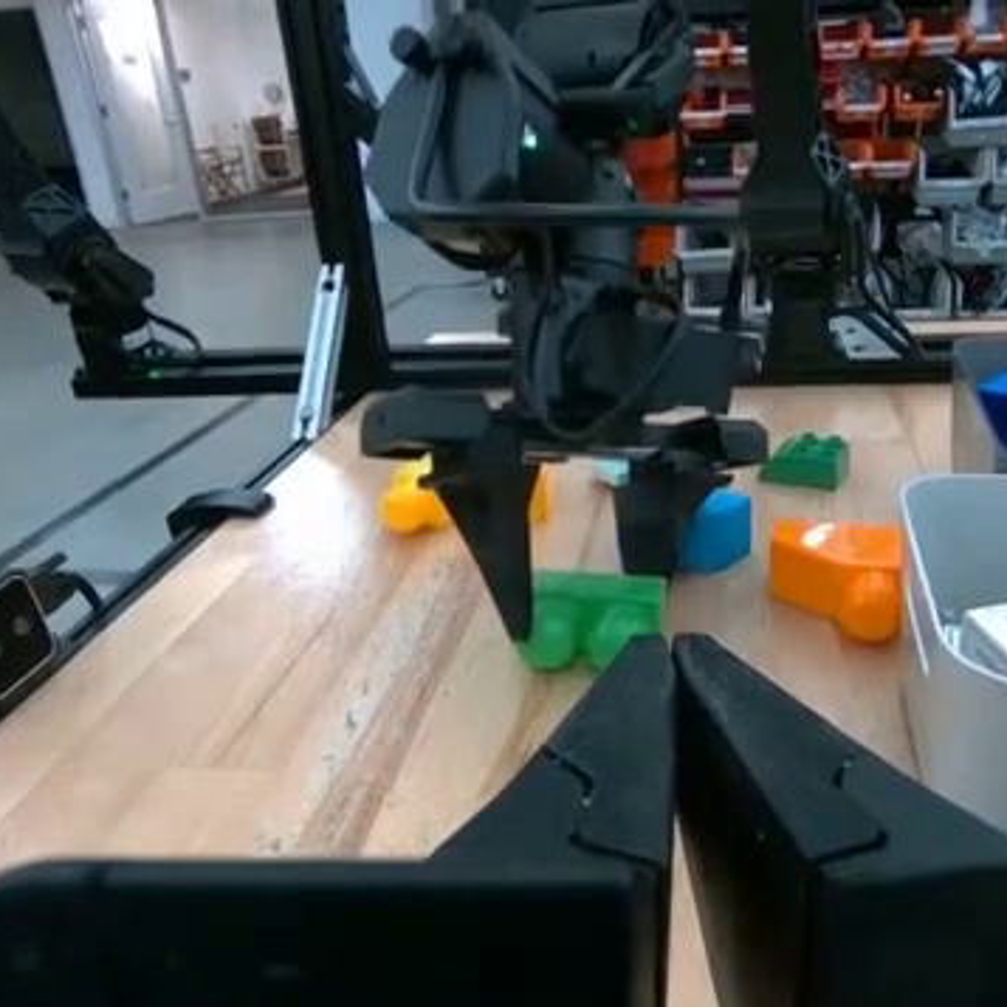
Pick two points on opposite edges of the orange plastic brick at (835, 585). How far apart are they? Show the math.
Real size ~ 4.4 cm
Endpoints: (834, 620), (839, 524)
Size in the image = sqrt((839 - 834)**2 + (620 - 524)**2) = 96 px
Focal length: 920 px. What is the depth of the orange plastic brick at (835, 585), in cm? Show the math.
Distance = focal length * real size / size in the image = 920 * 4.4 / 96 = 42.2 cm
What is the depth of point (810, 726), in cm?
7.9
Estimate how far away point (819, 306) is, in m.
0.709
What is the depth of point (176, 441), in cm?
306.8
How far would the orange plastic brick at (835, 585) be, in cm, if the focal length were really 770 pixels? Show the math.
Distance = focal length * real size / size in the image = 770 * 4.4 / 96 = 35.3 cm
